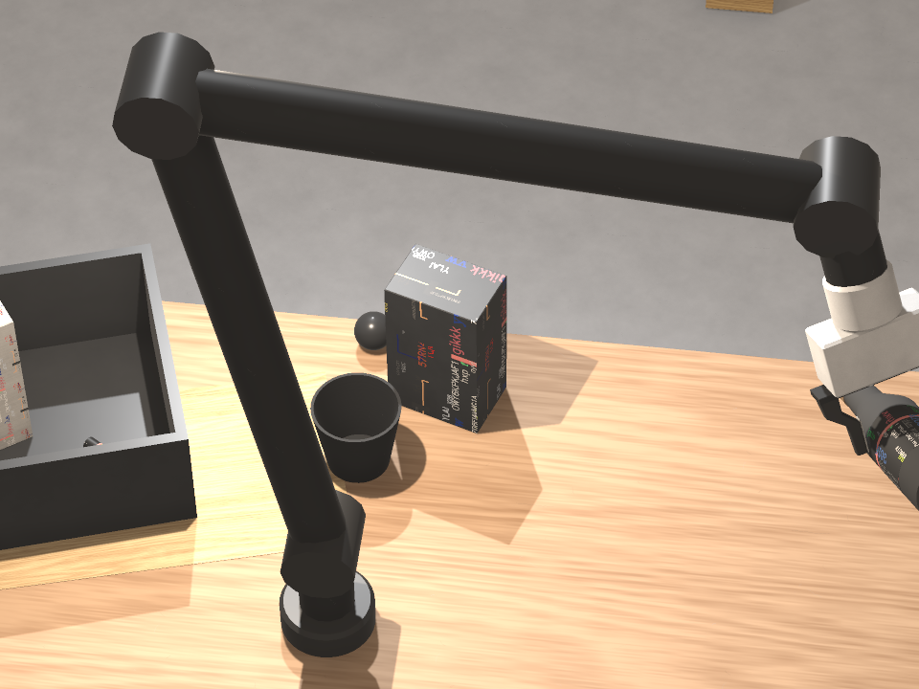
Question: I want to know how far the box at pixel <446, 337> is from the camera. A rough figure will do.
Answer: 3.1 metres

Question: Please compare the bottle at pixel <890, 435> and the ball at pixel <370, 330> and say which is nearer to the camera.
Answer: The bottle

Question: Judging from the image, how far is the bottle at pixel <890, 435> from the cup at pixel <356, 424>? A rough figure will do.
Answer: 0.7 metres

Question: Depth check: which is nearer the camera, the spot at <112, 400> or the spot at <692, 267>?
Answer: The spot at <112, 400>

